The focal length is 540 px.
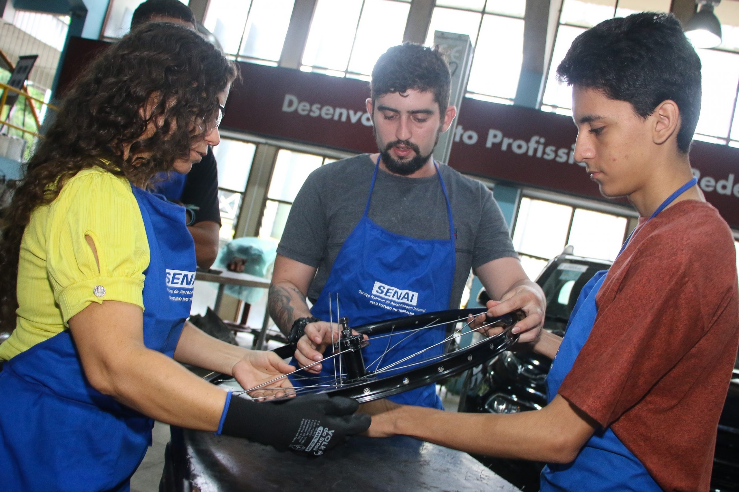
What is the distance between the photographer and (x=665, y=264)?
3.26 ft

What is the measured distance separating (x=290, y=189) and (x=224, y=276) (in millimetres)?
4653

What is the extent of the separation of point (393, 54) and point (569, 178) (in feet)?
20.3

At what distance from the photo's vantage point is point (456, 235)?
2018 millimetres

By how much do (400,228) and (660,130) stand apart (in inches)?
38.9

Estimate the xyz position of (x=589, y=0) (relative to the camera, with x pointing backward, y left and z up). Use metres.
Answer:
(-9.82, -3.99, 4.45)

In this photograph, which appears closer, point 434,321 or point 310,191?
point 434,321

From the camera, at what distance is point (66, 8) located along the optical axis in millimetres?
10250

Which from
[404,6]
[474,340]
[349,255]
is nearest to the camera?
[349,255]

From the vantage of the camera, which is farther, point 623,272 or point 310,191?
point 310,191

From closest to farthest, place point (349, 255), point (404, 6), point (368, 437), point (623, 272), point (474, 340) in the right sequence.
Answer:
point (623, 272)
point (368, 437)
point (349, 255)
point (474, 340)
point (404, 6)

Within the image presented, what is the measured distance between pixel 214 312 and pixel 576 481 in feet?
12.3

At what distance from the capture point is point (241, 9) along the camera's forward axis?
10828mm

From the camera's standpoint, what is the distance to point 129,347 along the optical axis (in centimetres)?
95

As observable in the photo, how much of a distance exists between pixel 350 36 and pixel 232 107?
331 centimetres

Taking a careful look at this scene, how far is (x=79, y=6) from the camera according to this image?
9.97 metres

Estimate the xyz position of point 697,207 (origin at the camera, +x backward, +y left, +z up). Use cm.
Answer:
(-107, -65, 8)

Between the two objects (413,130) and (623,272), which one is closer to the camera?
(623,272)

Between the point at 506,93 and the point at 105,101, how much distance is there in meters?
9.35

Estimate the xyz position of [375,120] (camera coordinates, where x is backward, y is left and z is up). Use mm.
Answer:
(-2141, -22, 498)

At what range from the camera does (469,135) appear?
780 centimetres

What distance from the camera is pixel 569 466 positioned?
1168mm

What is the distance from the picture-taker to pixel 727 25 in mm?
9383
